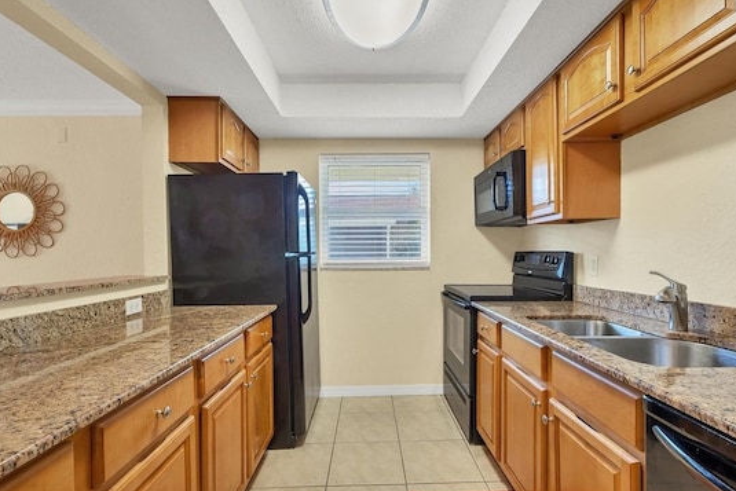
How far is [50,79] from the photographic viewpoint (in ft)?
8.85

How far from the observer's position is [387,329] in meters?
3.16

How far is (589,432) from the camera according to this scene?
3.70 ft

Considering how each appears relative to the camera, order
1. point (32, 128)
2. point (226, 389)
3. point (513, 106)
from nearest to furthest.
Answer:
point (226, 389)
point (513, 106)
point (32, 128)

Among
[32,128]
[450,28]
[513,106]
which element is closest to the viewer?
[450,28]

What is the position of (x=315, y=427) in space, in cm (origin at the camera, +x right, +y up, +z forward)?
(-37, -129, 256)

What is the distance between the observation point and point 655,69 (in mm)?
1316

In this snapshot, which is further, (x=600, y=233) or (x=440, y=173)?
(x=440, y=173)

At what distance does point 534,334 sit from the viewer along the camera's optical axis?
1490mm

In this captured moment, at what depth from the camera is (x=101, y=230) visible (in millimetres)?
3031

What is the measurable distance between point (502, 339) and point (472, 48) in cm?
174

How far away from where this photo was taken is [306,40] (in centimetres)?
221

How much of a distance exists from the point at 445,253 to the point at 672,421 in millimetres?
2397

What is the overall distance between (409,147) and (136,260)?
2.33 meters

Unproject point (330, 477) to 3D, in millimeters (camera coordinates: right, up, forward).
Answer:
(-200, -1266, 1960)

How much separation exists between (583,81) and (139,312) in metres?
2.48

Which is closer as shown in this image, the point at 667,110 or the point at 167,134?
the point at 667,110

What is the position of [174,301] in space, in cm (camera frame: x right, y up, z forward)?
(-119, -35, 227)

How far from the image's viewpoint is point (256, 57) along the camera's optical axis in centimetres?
210

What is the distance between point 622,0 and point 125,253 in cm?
352

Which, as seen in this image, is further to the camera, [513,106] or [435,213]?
[435,213]

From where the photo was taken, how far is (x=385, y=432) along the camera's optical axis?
2471 mm

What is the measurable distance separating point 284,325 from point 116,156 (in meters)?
2.14
